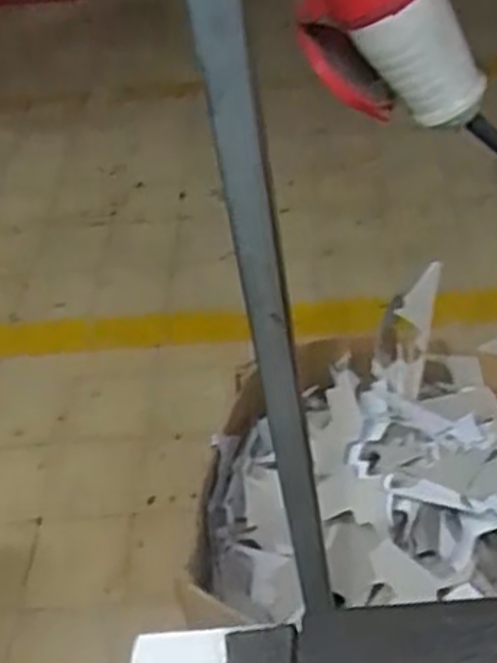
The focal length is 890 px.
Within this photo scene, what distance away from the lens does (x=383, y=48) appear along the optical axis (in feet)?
1.502

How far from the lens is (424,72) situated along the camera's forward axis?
47.8 cm

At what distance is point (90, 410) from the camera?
7.184 ft

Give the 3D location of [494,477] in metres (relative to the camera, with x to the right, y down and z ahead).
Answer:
(0.361, 0.214, 1.292)

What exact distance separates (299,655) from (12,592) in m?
1.423

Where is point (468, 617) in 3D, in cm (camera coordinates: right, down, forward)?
(13.9, 18.0, 56.3)

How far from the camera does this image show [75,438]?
216.1 centimetres

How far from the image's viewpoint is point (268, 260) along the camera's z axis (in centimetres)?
61.6

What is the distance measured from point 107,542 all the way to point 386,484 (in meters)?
0.804

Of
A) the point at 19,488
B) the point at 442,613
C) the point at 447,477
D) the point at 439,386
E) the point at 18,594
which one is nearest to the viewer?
the point at 442,613

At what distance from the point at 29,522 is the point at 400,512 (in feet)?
3.209

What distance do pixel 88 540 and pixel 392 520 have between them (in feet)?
2.775

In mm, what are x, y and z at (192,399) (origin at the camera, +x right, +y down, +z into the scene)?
(-131, 161, 2153)

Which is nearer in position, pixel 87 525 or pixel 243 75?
pixel 243 75

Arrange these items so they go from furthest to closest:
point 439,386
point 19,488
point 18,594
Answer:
point 19,488 > point 18,594 > point 439,386

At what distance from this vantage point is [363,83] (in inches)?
20.30

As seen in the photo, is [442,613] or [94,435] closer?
[442,613]

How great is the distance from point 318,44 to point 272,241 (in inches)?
6.10

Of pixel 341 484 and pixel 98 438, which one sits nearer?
pixel 341 484

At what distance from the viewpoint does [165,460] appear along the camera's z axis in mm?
2033

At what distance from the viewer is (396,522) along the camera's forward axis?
132.2 centimetres

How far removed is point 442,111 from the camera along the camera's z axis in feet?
1.635

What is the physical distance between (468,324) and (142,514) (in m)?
0.877
